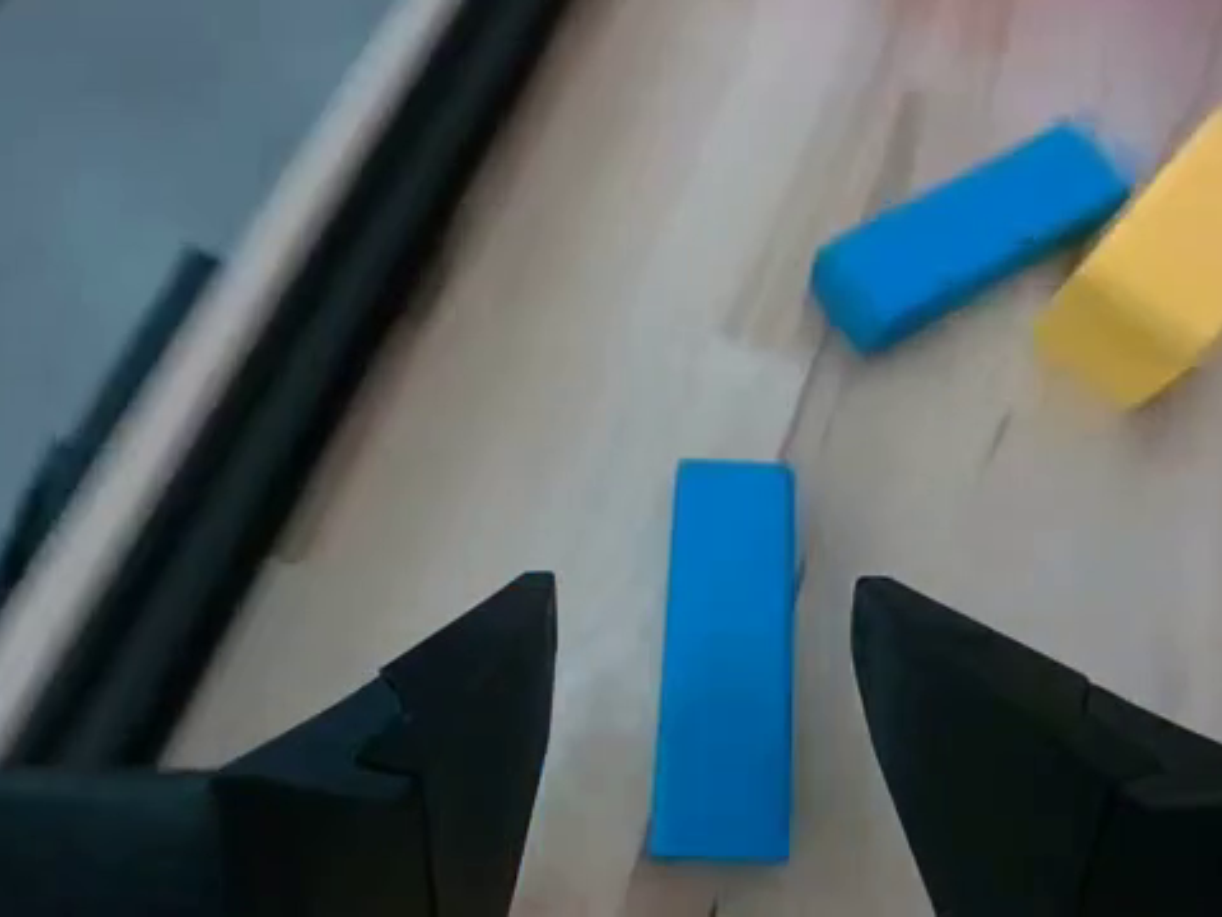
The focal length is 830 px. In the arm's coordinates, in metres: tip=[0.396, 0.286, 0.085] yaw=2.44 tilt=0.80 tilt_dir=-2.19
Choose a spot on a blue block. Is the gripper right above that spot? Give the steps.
Blue block: at (731, 648)
Spot straight below the gripper: (712, 683)
Gap right in the picture ≈ 0.004 m
Gap up in the picture ≈ 0.006 m
Picture right, in the arm's axes = (cos(yaw), sin(yaw)) = (cos(2.44), sin(2.44)) = (-0.764, 0.645)
Picture up, in the arm's axes = (-sin(yaw), cos(yaw)) = (-0.645, -0.764)
Move = gap right × picture right + gap up × picture up = 0.004 × (-0.764, 0.645) + 0.006 × (-0.645, -0.764) = (-0.007, -0.002) m
Goal = tip + move = (0.396, 0.286) + (-0.007, -0.002) = (0.389, 0.284) m
Distance to move = √((-0.007)² + (-0.002)²) = 0.007 m
Lined up (within 0.02 m)? 0.007 < 0.02, so yes
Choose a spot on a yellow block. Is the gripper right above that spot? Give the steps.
Yellow block: at (1190, 243)
Spot straight below the gripper: (712, 683)
Gap right in the picture ≈ 0.104 m
Gap up in the picture ≈ 0.085 m
Picture right, in the arm's axes = (cos(yaw), sin(yaw)) = (cos(2.44), sin(2.44)) = (-0.764, 0.645)
Picture up, in the arm's axes = (-sin(yaw), cos(yaw)) = (-0.645, -0.764)
Move = gap right × picture right + gap up × picture up = 0.104 × (-0.764, 0.645) + 0.085 × (-0.645, -0.764) = (-0.134, 0.002) m
Goal = tip + move = (0.396, 0.286) + (-0.134, 0.002) = (0.262, 0.288) m
Distance to move = √((-0.134)² + 0.002²) = 0.134 m
Lined up (within 0.02 m)? 0.134 ≥ 0.02, so no
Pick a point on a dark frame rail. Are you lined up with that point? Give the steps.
Dark frame rail: at (296, 383)
Spot straight below the gripper: (712, 683)
Gap right in the picture ≈ -0.086 m
Gap up in the picture ≈ 0.062 m
Picture right, in the arm's axes = (cos(yaw), sin(yaw)) = (cos(2.44), sin(2.44)) = (-0.764, 0.645)
Picture up, in the arm's axes = (-sin(yaw), cos(yaw)) = (-0.645, -0.764)
Move = gap right × picture right + gap up × picture up = -0.086 × (-0.764, 0.645) + 0.062 × (-0.645, -0.764) = (0.026, -0.103) m
Goal = tip + move = (0.396, 0.286) + (0.026, -0.103) = (0.422, 0.183) m
Distance to move = √(0.026² + (-0.103)²) = 0.106 m
Lined up (within 0.02 m)? 0.106 ≥ 0.02, so no
